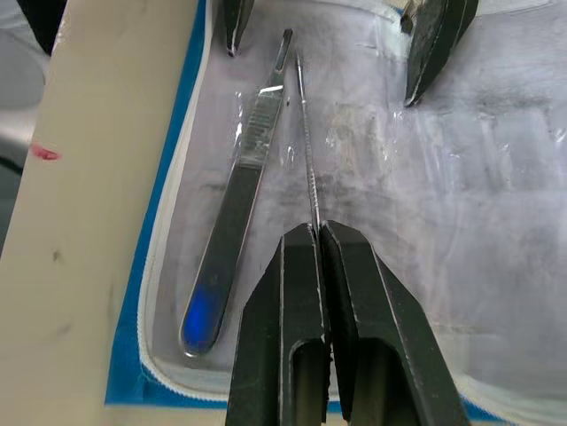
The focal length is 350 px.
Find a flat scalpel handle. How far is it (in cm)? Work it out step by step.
Position in the image: (235, 204)
Edges: (193, 356), (264, 88)
Apparent span = √((264 − 193)² + (356 − 88)²) = 277 px
Actual span ≈ 9.7 cm
Distance from the camera = focal length × actual span ÷ apparent span = 350 × 9.7 ÷ 277 = 12.3 cm
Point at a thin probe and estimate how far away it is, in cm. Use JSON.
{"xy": [307, 141], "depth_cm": 13.0}
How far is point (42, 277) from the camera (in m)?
0.108
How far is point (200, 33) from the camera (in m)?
0.143
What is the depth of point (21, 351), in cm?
10.1
